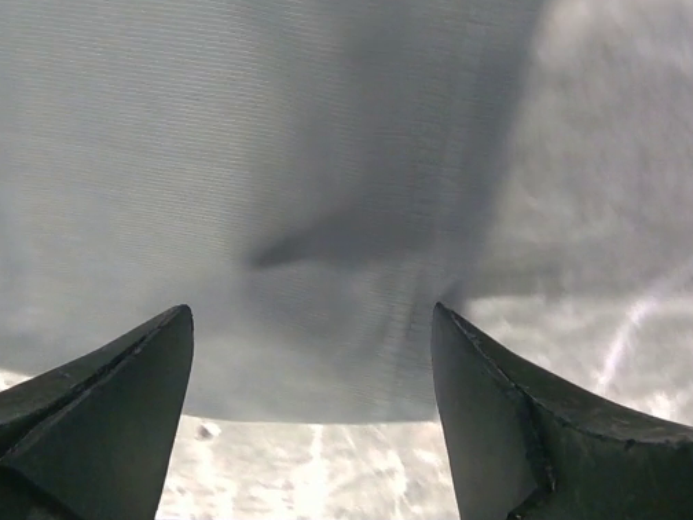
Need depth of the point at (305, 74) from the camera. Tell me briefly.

About 129 millimetres.

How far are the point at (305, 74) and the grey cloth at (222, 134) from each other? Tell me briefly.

That's roughly 29 millimetres.

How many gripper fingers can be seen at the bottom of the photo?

Two gripper fingers can be seen.

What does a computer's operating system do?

It manages the computer's hardware and lets other programs run on it.

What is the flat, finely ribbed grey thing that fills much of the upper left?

It looks like a piece of grey fabric.

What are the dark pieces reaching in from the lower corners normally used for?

They are normally used for gripping and picking things up.

